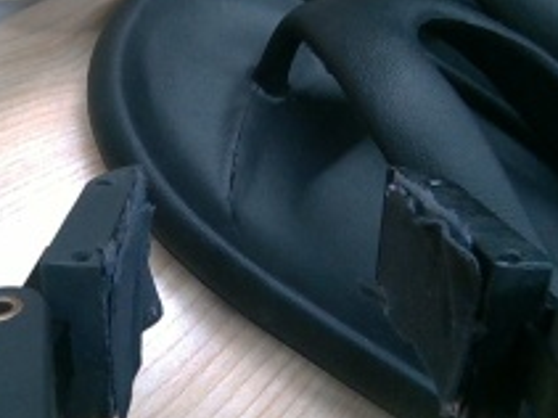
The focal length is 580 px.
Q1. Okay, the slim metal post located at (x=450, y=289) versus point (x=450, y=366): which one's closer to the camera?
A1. No slim metal post visible

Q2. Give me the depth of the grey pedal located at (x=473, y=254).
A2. Grey pedal not visible

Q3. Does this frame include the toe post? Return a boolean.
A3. True

